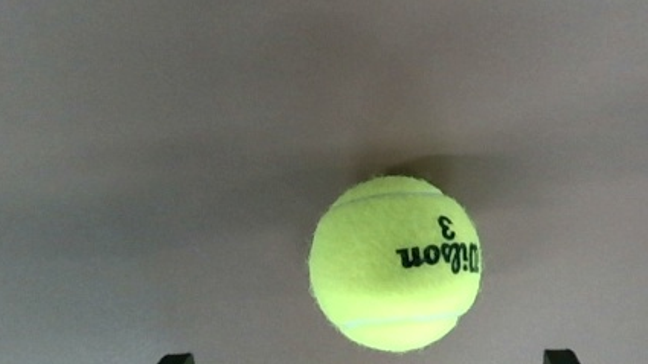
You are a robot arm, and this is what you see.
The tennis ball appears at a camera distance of 7.8 in.
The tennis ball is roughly 2.5 in across.
